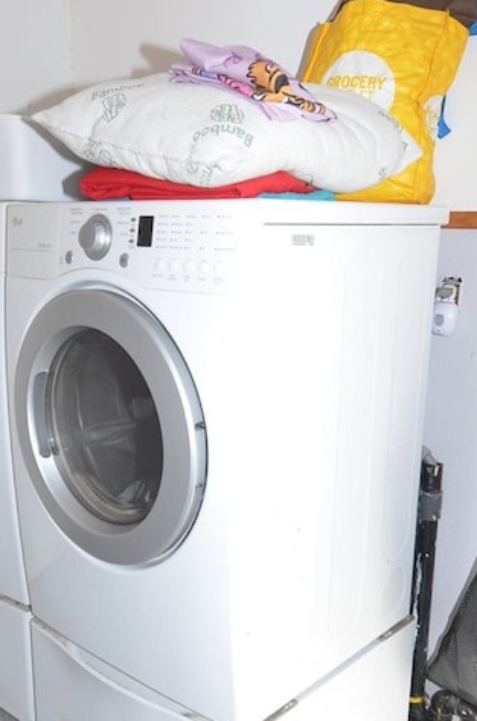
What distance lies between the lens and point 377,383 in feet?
4.84

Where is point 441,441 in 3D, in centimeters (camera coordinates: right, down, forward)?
(45, 18, 180)

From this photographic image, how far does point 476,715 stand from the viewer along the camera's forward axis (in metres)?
1.74

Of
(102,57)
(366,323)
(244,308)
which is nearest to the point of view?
(244,308)

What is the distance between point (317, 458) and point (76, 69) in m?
1.66

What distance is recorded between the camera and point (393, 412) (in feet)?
5.09

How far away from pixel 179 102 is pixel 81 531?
0.78 metres

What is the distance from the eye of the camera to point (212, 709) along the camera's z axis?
4.41 ft

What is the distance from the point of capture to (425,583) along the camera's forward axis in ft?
5.88

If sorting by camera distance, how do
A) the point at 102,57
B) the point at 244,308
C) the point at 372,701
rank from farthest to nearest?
the point at 102,57
the point at 372,701
the point at 244,308

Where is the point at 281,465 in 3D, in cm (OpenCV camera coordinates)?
(7, 17, 128)

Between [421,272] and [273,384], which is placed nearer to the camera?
[273,384]

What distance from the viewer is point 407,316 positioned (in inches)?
60.0

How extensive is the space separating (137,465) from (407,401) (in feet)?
1.78

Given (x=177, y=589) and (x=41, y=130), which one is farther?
(x=41, y=130)

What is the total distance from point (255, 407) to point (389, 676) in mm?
834

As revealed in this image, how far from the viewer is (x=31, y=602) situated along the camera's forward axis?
1.68 metres

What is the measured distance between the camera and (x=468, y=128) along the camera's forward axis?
167 cm

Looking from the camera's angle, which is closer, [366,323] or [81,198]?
[366,323]

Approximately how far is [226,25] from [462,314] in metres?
0.95

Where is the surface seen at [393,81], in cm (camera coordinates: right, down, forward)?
(30, -54, 158)

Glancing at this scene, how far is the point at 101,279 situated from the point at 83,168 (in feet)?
1.85

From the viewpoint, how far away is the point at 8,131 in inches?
64.0
